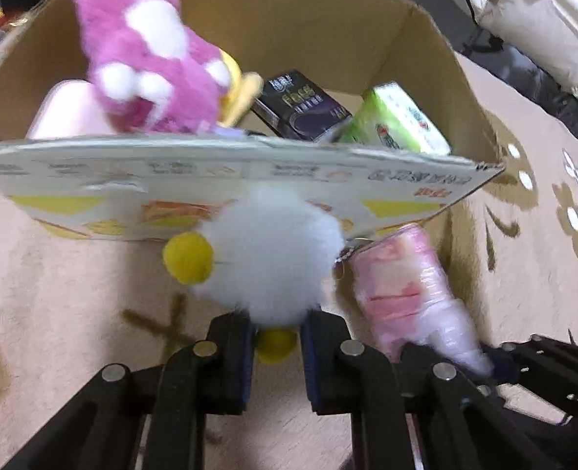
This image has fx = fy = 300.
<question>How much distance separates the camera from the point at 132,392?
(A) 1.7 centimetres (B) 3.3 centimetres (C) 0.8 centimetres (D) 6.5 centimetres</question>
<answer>D</answer>
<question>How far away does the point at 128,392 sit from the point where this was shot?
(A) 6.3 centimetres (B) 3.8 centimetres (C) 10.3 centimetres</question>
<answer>A</answer>
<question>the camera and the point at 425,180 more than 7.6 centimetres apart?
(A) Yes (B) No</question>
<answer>A</answer>
